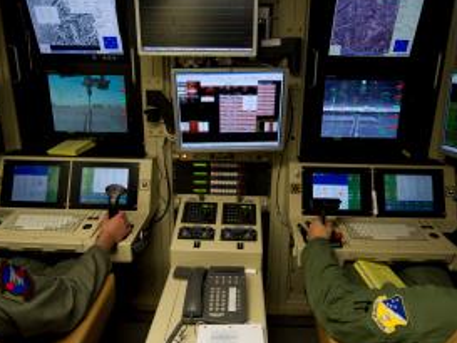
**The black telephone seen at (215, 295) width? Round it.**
22 cm

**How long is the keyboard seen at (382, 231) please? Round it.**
29 cm

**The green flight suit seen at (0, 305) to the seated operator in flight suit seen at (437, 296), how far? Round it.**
99 cm

